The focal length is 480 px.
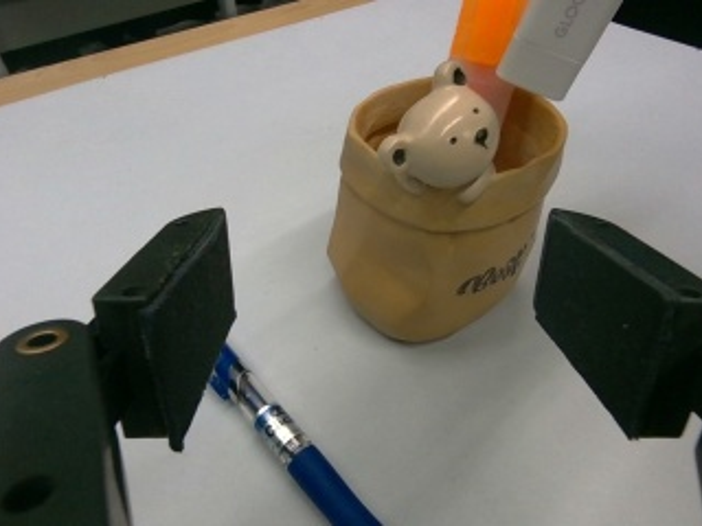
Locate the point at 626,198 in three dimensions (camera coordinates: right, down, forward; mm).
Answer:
(149, -35, 257)

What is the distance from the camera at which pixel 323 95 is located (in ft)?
1.106

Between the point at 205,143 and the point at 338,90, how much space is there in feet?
0.346

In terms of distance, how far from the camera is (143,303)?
72 mm

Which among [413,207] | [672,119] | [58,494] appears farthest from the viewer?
[672,119]

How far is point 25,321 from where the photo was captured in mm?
203

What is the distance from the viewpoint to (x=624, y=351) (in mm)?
83

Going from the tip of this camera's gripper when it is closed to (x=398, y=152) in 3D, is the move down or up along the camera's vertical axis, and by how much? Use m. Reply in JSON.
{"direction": "up", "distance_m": 0.032}

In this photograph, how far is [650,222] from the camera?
9.56 inches

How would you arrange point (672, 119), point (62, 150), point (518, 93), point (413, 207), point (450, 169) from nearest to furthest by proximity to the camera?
point (450, 169) < point (413, 207) < point (518, 93) < point (62, 150) < point (672, 119)

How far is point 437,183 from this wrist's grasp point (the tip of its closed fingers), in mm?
34

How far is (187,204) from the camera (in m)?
0.255

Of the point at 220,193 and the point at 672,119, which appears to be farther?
the point at 672,119

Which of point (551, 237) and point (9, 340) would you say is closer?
point (9, 340)

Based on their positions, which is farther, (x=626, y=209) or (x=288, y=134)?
(x=288, y=134)

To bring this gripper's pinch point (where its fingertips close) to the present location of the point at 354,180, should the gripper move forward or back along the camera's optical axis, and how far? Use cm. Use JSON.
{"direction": "forward", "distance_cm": 5.0}

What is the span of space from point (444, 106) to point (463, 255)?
5.3cm

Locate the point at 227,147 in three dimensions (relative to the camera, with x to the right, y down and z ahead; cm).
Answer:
(-7.6, -7.1, 29.2)

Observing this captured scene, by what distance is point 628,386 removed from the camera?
0.269 feet

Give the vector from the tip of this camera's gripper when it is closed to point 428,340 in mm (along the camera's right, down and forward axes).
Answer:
(22, 30, 83)

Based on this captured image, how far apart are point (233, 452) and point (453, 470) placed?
7.5 centimetres

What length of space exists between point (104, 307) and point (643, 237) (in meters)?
0.246

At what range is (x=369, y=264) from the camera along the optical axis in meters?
0.175

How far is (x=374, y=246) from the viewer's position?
16.9 cm

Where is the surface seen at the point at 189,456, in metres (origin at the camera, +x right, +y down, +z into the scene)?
(-0.055, 0.067, 0.163)

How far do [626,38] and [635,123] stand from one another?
15.0 centimetres

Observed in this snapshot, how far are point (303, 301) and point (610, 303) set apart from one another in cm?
14.2
